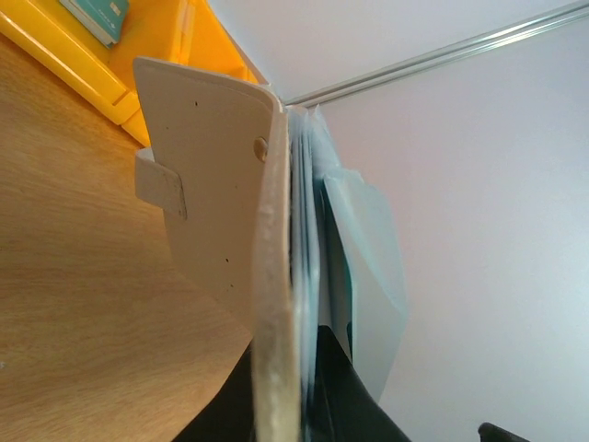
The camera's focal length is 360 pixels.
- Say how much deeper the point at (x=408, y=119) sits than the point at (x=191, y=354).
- 48.4 cm
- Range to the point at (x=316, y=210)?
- 9.4 cm
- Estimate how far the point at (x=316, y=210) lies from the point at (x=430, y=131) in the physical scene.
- 81.1 cm
